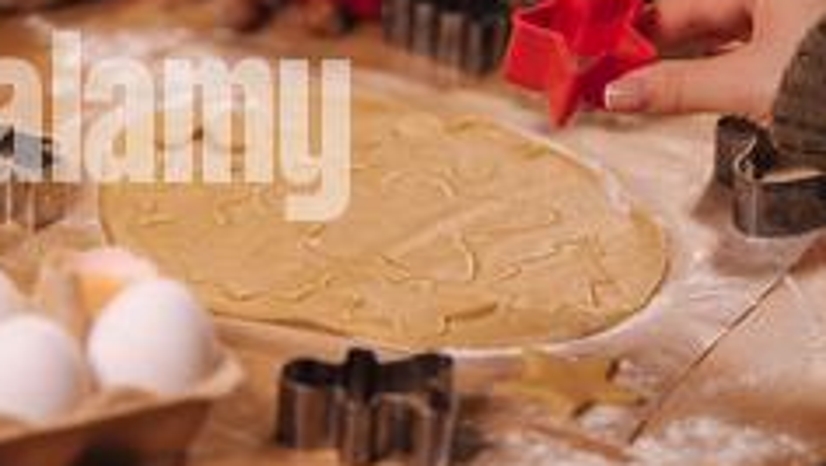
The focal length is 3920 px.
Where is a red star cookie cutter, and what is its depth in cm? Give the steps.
Location: (575, 43)
Edges: (509, 82), (642, 1)
Size in pixels = sqrt((642 - 509)**2 + (82 - 1)**2) = 156 px
Real size ~ 6.0 cm
Depth = focal length * real size / size in pixels = 3920 * 6.0 / 156 = 150.8 cm
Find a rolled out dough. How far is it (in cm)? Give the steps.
Location: (411, 240)
Edges: (110, 233), (663, 247)
Size in pixels = sqrt((663 - 110)**2 + (247 - 233)**2) = 553 px
Real size ~ 21.7 cm
Depth = focal length * real size / size in pixels = 3920 * 21.7 / 553 = 153.8 cm
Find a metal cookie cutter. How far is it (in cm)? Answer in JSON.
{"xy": [789, 190], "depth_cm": 154.0}
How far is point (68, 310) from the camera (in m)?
1.374
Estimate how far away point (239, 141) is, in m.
1.615
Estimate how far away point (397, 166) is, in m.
1.598
